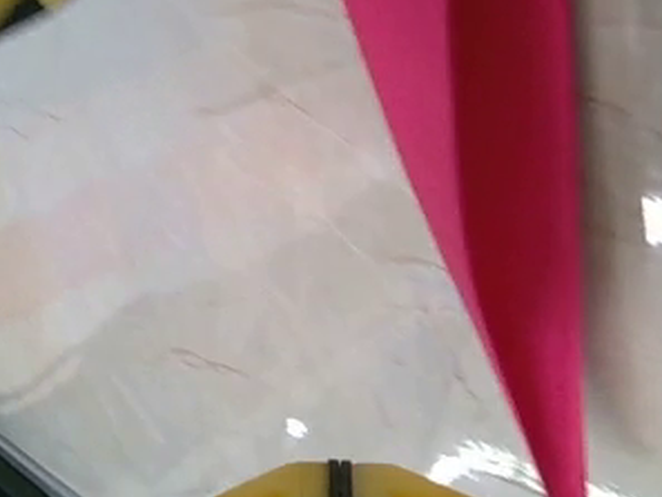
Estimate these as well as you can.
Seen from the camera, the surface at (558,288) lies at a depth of 11.4 cm.
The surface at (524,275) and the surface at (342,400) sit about 6.8 cm from each other.
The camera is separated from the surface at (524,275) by 11.6 cm.
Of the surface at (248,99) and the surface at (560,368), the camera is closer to the surface at (560,368).
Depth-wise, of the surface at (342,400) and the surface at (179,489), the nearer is the surface at (342,400).
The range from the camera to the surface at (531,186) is 11.0 cm.
